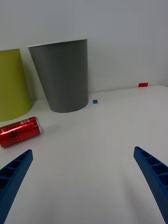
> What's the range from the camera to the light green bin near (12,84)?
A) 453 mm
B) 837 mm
A
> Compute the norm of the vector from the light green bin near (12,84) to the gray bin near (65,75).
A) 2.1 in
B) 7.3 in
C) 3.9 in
B
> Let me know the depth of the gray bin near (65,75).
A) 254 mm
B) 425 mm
B
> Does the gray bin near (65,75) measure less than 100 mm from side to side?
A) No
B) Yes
A
